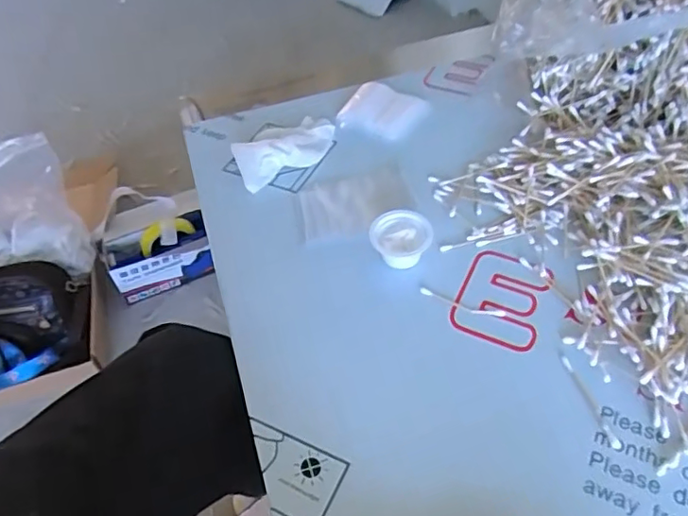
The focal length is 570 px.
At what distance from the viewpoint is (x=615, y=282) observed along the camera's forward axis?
1.523ft

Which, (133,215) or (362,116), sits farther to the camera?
(133,215)

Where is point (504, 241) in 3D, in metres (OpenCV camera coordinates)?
(0.145, -0.015, 0.513)

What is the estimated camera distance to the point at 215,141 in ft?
2.09

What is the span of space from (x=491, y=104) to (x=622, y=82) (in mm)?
142

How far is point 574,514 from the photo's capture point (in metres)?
0.37

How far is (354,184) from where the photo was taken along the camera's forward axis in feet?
1.88

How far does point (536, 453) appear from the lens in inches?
15.47

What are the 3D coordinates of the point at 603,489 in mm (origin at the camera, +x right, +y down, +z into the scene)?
(172, 153, 375)

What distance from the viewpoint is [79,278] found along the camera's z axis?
100.3 cm

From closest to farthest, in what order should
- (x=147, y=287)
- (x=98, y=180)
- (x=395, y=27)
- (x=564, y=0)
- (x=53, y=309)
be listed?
1. (x=564, y=0)
2. (x=53, y=309)
3. (x=147, y=287)
4. (x=98, y=180)
5. (x=395, y=27)

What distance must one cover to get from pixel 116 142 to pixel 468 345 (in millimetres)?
1209

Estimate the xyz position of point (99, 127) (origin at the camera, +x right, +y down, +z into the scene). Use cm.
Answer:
(-66.4, -35.6, 153.7)

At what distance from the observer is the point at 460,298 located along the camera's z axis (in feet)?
1.57

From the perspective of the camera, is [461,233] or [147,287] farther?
[147,287]

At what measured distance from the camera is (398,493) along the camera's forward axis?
39.1cm

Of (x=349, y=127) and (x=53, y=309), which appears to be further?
(x=53, y=309)

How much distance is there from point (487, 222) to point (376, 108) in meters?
0.20

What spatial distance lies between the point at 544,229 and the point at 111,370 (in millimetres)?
384

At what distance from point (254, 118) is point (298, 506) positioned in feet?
1.42

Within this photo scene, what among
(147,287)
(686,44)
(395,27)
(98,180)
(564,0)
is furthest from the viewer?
(395,27)

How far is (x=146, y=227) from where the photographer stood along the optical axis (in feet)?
3.44

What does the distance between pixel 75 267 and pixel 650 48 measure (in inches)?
36.40
